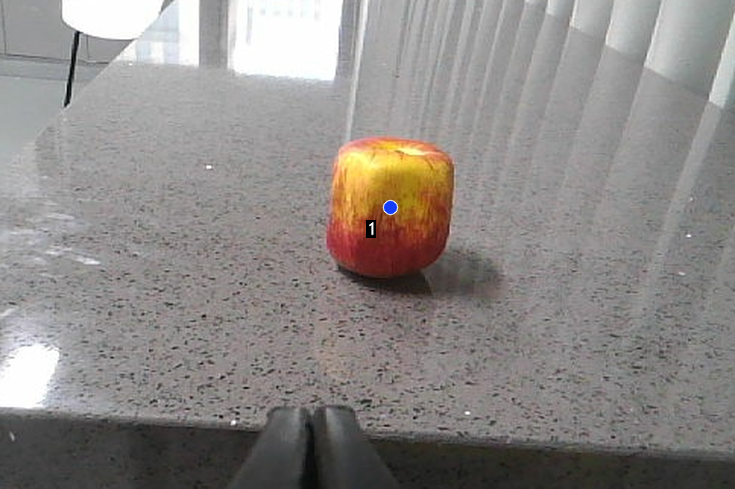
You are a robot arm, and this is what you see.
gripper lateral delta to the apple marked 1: Right: 4.1 cm.
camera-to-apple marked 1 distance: 36.2 cm.
